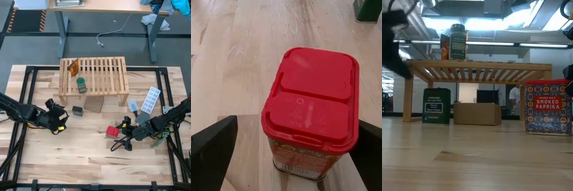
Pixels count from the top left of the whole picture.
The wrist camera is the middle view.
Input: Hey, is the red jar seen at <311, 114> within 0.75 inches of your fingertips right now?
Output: no
